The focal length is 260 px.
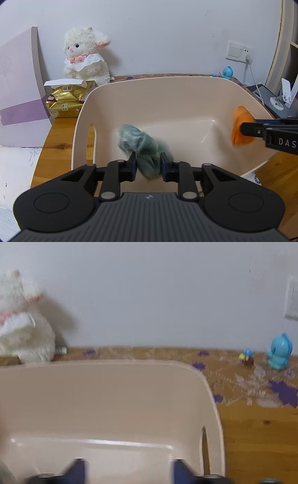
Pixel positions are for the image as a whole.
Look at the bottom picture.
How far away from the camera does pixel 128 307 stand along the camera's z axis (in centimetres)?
53.3

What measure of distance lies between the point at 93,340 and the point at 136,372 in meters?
0.330

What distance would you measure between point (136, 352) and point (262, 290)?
29.5 cm

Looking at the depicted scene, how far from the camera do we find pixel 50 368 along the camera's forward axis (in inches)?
11.06

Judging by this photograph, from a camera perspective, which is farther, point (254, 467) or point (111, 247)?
point (111, 247)

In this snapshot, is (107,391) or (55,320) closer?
(107,391)

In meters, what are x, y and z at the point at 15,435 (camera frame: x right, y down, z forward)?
(-0.191, 0.099, 0.324)

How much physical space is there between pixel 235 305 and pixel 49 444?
42.6 cm

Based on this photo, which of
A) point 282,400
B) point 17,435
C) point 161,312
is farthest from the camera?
point 161,312

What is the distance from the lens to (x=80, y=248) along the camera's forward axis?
0.478 meters

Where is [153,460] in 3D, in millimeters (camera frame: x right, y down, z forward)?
(5, 113, 289)

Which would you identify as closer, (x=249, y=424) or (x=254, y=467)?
(x=254, y=467)

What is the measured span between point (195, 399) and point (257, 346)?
1.149 feet

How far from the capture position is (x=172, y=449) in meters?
0.297

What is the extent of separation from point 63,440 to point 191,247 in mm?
403

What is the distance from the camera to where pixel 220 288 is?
1.607 feet

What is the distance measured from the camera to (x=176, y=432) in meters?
0.296

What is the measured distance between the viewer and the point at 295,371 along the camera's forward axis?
0.464 meters

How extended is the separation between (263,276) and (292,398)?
0.794 ft

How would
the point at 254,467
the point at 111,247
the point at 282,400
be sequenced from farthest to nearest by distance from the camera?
the point at 111,247, the point at 282,400, the point at 254,467

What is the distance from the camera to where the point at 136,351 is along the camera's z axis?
555mm

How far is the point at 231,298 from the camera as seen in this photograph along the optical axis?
496 millimetres

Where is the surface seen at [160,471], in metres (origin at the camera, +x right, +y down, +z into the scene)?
(0.014, 0.121, 0.276)
